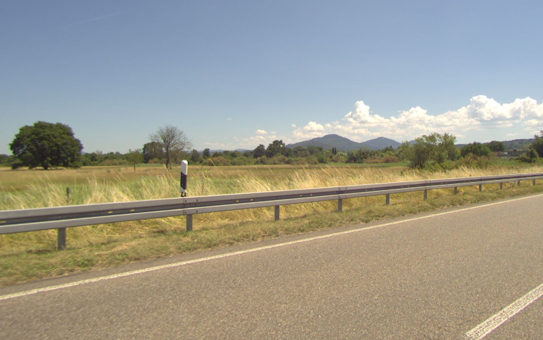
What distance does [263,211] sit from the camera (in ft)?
32.6

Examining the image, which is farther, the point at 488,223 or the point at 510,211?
the point at 510,211

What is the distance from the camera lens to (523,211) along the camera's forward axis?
9.73 meters

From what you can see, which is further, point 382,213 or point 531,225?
point 382,213

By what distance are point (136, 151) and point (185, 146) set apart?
1080 cm

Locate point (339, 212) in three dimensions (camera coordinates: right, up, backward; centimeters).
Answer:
(165, -97, -892)

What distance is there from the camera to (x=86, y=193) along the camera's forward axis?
26.2 m

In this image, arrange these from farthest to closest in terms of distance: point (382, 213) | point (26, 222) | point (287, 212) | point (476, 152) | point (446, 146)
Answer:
point (446, 146), point (476, 152), point (287, 212), point (382, 213), point (26, 222)

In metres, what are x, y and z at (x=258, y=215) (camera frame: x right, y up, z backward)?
(-0.32, -1.12, -9.64)

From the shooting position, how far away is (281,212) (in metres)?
9.99

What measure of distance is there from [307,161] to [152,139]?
234ft

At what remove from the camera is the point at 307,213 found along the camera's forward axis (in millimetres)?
8647

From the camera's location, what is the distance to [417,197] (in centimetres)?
1186

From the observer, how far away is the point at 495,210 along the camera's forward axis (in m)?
9.88

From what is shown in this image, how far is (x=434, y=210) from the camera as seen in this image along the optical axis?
32.7ft

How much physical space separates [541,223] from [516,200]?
4.49 m

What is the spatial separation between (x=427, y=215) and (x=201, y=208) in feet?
18.7

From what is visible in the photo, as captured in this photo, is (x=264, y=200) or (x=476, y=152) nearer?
(x=264, y=200)

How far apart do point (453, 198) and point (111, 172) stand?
256 ft

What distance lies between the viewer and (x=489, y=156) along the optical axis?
44825mm

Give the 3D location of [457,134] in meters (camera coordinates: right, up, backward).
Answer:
(26.40, 4.81, -51.58)

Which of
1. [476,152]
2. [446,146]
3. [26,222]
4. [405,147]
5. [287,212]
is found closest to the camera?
[26,222]

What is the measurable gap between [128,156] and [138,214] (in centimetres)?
8050
